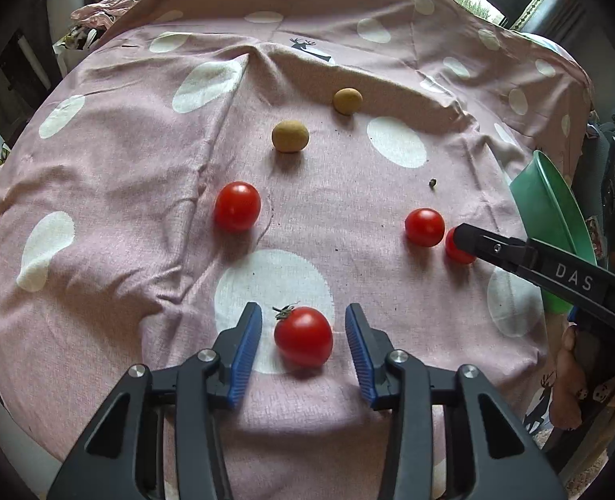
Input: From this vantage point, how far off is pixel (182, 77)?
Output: Depth: 16.0cm.
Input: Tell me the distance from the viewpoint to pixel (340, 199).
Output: I'd estimate 16.5cm.
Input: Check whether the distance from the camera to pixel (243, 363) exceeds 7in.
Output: nope
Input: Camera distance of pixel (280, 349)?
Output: That's 10.9cm.
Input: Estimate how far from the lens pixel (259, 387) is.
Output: About 9.7cm from the camera.
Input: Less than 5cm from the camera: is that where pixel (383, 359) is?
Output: nope
